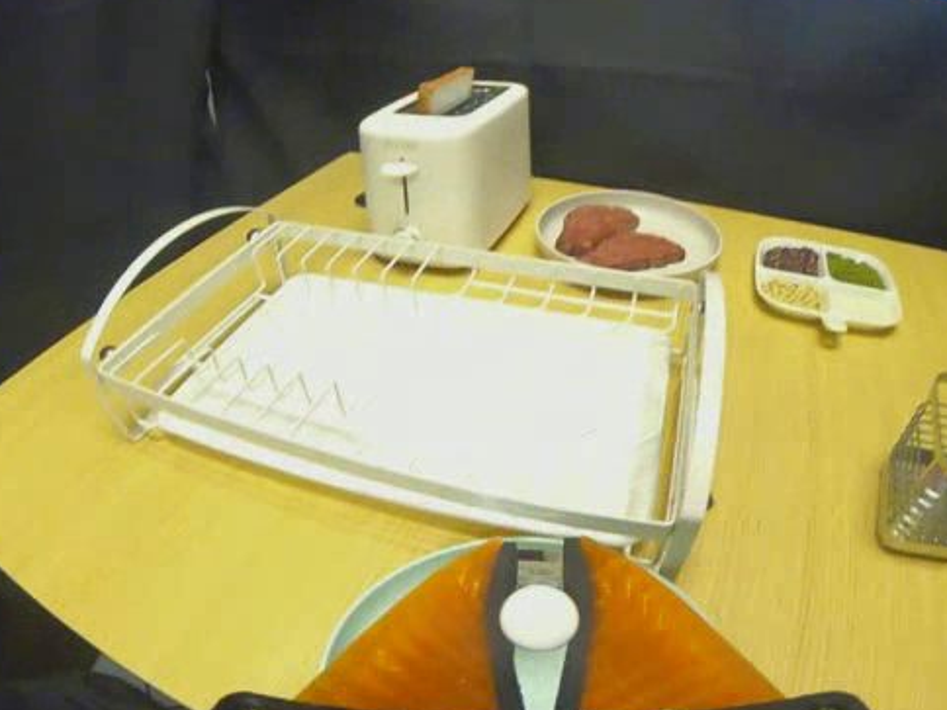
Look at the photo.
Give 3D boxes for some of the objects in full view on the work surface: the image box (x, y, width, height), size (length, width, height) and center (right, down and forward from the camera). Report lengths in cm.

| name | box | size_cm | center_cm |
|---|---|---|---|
| white dish rack | [82, 207, 642, 372] | [53.9, 34.9, 6.4] | [-8.3, -0.6, 51.4] |

